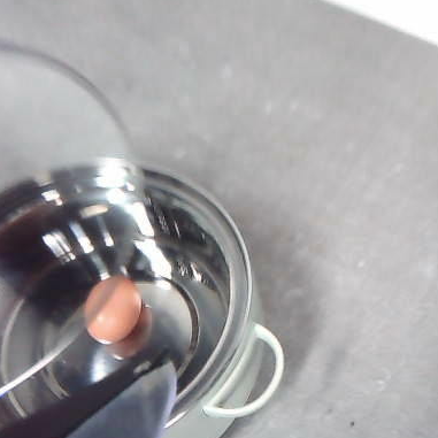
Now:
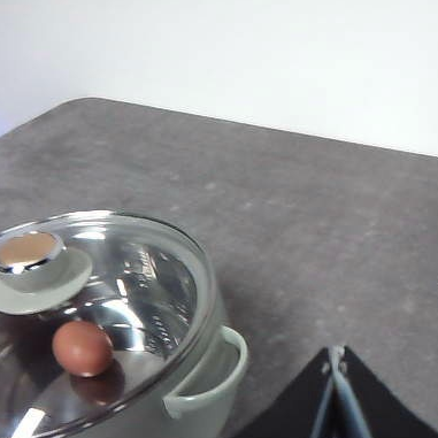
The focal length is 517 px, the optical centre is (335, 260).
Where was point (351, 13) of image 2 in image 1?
out of view
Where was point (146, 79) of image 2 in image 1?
out of view
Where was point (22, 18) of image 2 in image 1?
out of view
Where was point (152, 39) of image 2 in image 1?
out of view
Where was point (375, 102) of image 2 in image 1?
out of view
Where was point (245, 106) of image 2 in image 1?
out of view
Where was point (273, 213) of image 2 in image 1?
[296, 124]
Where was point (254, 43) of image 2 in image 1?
out of view
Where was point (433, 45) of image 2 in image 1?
out of view
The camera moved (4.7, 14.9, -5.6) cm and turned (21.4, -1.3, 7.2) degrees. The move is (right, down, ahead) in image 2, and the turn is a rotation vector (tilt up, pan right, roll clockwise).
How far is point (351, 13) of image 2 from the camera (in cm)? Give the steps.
Match in image 1: out of view, so can't triangulate
Depth by eye ~ 75.6 cm
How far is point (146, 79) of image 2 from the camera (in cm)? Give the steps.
Match in image 1: out of view, so can't triangulate
Depth by eye ~ 96.0 cm
